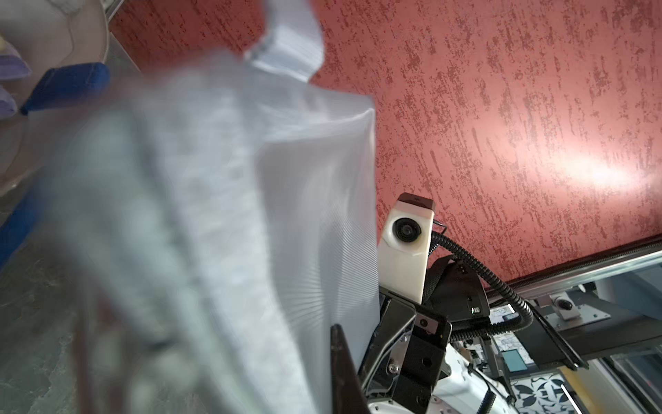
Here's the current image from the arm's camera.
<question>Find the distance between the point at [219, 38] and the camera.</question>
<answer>48.4 cm</answer>
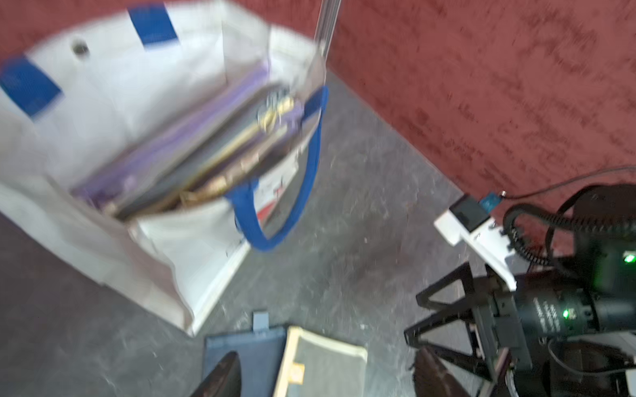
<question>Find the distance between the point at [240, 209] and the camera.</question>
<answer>21.7 cm</answer>
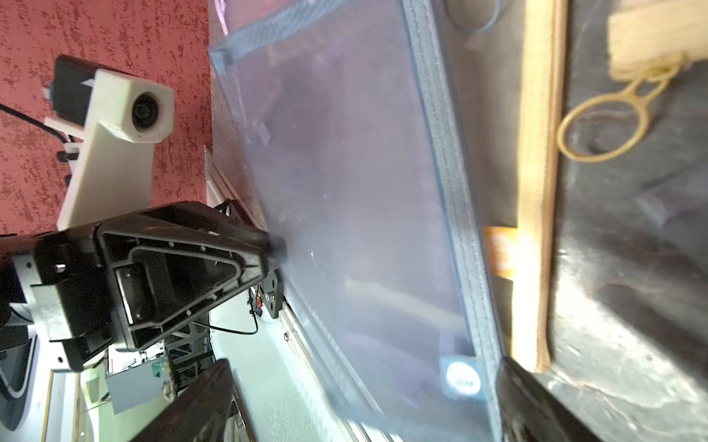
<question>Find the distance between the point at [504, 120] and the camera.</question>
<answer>12.6 cm</answer>
